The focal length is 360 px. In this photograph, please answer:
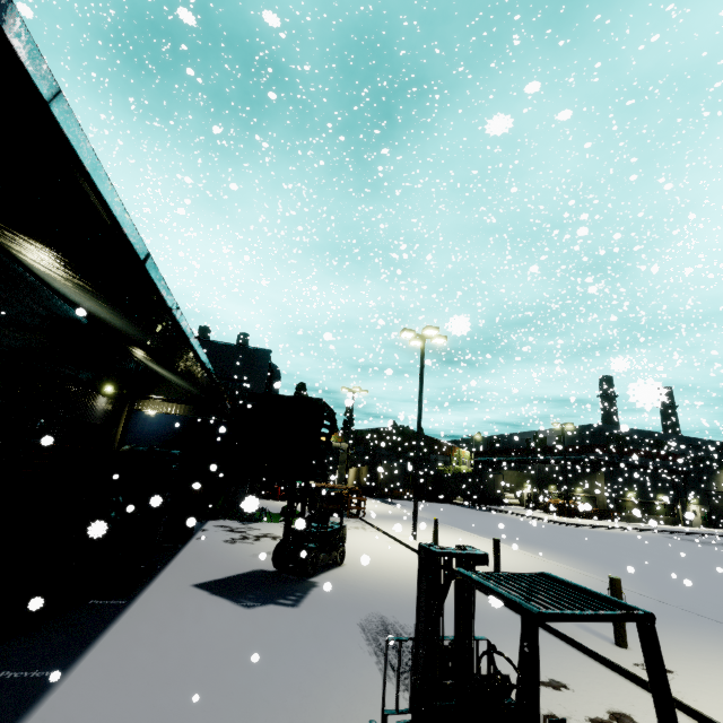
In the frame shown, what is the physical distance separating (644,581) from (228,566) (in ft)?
49.5

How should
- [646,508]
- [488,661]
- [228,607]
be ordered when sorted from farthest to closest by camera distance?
[646,508], [228,607], [488,661]

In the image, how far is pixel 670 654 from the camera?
22.0 feet

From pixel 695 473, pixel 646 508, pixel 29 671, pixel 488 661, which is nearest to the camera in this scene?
pixel 488 661

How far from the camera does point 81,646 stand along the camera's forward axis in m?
5.35

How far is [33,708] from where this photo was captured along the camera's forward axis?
402 centimetres

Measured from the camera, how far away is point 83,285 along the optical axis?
28.0 ft

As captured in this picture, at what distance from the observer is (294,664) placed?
17.7 feet

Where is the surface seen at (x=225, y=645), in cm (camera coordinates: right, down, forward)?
(-217, 453, 577)

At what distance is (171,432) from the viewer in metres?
21.9

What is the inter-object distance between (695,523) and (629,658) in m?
53.8

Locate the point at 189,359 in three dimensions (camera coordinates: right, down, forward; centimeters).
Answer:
(-510, -5, 1070)

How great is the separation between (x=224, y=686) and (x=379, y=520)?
59.4 ft

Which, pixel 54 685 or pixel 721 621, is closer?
pixel 54 685

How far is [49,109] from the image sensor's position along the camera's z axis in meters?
2.92

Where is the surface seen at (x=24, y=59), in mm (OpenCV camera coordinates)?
(-2399, -2150, 2572)

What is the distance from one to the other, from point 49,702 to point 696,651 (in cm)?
1056

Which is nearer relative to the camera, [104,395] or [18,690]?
[18,690]

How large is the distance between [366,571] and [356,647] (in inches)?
199

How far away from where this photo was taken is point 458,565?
12.8ft

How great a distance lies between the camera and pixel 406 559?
1291 cm

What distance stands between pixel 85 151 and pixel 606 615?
18.0ft

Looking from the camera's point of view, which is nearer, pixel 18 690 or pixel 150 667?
pixel 18 690
